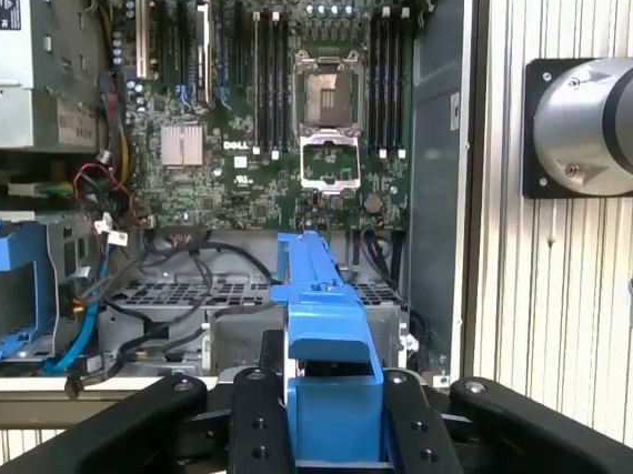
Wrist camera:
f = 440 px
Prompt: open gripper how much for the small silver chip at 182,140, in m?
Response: 0.044

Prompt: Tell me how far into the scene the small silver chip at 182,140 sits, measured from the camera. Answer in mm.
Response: 467

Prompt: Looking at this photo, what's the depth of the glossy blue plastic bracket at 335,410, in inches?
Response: 3.7

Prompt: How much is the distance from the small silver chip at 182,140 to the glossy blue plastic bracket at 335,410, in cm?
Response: 40.9

